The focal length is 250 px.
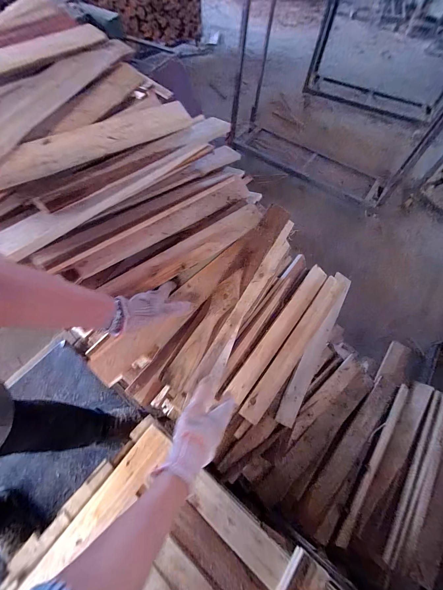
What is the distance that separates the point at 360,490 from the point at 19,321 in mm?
950

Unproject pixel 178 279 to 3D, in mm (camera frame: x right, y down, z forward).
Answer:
(-96, -35, 557)

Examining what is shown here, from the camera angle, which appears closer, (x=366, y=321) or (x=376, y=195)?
(x=366, y=321)

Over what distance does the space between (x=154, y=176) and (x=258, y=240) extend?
27.2 cm

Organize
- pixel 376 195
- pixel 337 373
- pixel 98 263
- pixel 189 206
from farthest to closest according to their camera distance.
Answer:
pixel 376 195 → pixel 337 373 → pixel 189 206 → pixel 98 263

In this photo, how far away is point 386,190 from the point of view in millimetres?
2259

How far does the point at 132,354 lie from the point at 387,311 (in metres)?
2.166

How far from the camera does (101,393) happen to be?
0.981 meters

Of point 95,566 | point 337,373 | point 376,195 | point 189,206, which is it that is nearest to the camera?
point 95,566

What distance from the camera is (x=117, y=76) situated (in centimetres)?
55.7

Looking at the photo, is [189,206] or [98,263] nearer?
[98,263]

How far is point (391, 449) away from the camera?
79.3 centimetres

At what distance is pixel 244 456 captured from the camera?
0.690 meters

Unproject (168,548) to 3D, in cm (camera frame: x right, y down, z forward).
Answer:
(-10.9, 52.2, 51.9)

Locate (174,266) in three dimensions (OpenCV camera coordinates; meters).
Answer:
(-0.102, -0.062, 0.549)

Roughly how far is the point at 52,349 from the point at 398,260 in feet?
8.442

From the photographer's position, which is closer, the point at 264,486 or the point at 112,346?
the point at 112,346

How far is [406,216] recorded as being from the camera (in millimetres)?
2269

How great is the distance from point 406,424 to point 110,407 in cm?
102.9

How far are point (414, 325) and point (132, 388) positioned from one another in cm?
218.8

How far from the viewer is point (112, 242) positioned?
49.2cm

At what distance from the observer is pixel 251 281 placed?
1.987ft

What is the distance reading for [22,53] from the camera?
0.506 metres
